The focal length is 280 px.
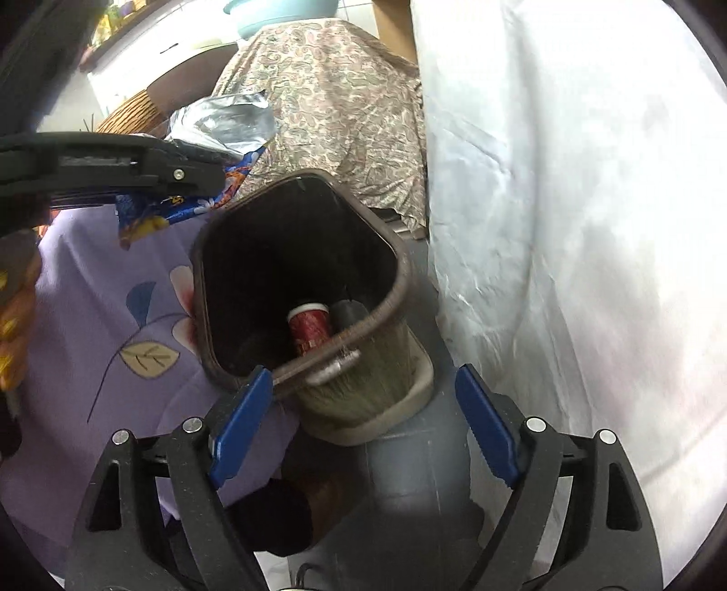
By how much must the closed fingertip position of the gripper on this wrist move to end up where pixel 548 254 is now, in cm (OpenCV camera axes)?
(12.1, -6.2, 2.5)

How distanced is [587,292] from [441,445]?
57.0cm

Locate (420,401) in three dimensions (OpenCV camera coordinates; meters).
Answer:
(0.115, 0.219, 0.533)

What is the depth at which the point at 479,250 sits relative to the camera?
353 millimetres

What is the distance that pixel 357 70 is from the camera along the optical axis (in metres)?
0.51

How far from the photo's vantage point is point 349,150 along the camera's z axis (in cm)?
64.7

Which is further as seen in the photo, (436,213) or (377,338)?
(436,213)

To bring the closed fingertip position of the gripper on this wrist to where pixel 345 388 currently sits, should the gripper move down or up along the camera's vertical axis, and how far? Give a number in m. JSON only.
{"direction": "down", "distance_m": 0.061}

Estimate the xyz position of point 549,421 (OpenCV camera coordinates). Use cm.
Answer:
(13.3, 9.2, 15.3)

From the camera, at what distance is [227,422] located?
7.2 cm

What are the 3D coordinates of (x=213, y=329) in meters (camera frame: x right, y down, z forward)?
(-0.156, 0.037, 0.257)

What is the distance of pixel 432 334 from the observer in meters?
0.73

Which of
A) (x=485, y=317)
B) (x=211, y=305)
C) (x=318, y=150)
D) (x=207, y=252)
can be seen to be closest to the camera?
(x=211, y=305)

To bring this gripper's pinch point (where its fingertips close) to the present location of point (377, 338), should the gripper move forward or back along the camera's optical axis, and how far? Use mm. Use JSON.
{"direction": "forward", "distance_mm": 75}

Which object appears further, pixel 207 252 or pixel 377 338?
pixel 207 252

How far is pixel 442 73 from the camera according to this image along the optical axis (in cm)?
26.0

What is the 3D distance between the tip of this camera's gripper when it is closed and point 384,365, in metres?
0.17

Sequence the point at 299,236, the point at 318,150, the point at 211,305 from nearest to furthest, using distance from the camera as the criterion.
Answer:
the point at 211,305
the point at 299,236
the point at 318,150

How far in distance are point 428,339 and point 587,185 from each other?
2.113 ft

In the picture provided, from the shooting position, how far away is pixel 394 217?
0.91 m

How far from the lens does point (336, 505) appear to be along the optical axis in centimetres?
50.5

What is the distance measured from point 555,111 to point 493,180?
0.553 ft

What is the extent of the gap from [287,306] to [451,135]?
40.5cm

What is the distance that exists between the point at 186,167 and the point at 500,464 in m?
0.17

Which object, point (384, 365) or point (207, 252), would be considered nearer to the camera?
point (384, 365)

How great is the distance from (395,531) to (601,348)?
0.62 m

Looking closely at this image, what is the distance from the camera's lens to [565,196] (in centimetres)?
12.7
